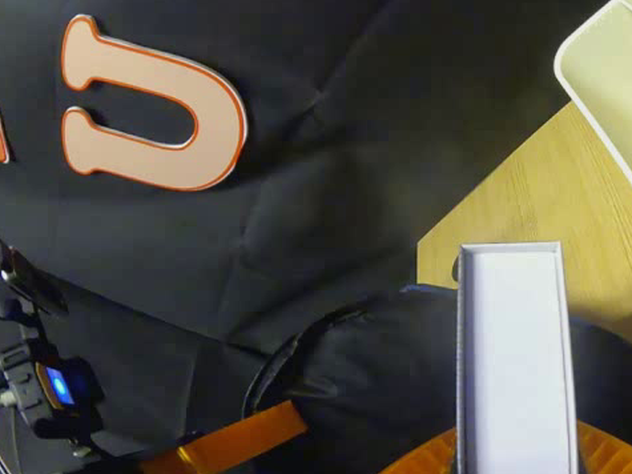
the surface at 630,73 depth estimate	10 inches
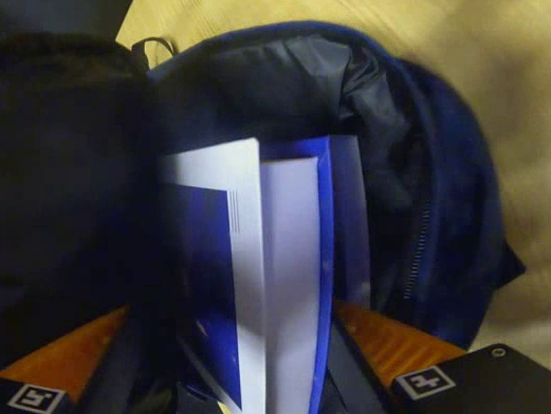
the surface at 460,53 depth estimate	6 inches
